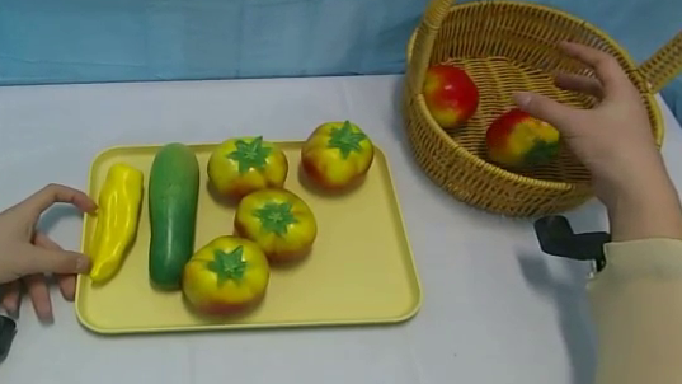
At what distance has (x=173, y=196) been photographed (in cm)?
54.6

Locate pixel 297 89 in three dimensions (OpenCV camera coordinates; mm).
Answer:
(-52, -135, 729)

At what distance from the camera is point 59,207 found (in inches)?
21.83

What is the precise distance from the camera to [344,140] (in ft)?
1.945

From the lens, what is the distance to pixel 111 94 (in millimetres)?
701

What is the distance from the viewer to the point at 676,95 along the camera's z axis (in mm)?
781

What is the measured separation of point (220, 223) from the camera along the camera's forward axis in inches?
23.46

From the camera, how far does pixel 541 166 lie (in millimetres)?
661

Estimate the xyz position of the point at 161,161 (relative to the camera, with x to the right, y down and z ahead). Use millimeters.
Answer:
(-173, -32, 575)

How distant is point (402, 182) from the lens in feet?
2.120

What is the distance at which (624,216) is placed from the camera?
0.515 m

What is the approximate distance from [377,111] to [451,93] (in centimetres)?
8.5

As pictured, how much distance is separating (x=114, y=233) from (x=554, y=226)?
14.91 inches

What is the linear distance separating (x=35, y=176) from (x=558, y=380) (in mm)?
516

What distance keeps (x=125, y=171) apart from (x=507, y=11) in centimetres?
46.4

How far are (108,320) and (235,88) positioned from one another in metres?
0.355

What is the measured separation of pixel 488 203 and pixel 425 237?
7.3 centimetres

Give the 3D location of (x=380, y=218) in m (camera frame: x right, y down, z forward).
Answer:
(0.035, 0.028, 0.616)
